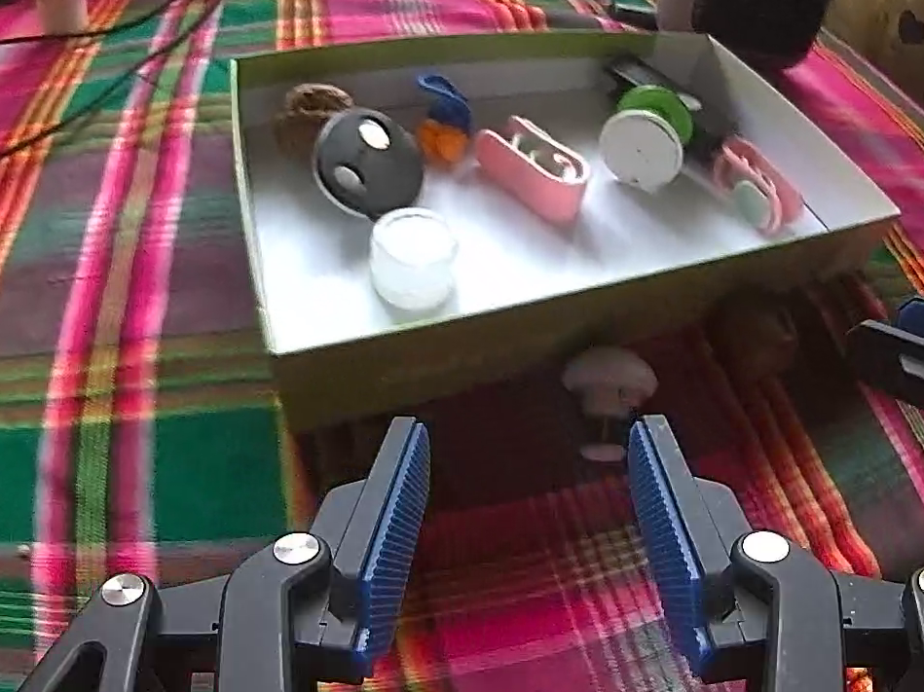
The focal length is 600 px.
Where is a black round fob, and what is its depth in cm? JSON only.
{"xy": [368, 174], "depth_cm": 19.8}
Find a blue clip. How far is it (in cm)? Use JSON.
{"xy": [443, 98], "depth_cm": 22.7}
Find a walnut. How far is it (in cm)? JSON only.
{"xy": [753, 335], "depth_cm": 17.8}
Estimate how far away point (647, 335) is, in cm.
19.0
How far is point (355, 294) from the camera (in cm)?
18.2
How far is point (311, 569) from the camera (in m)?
0.071
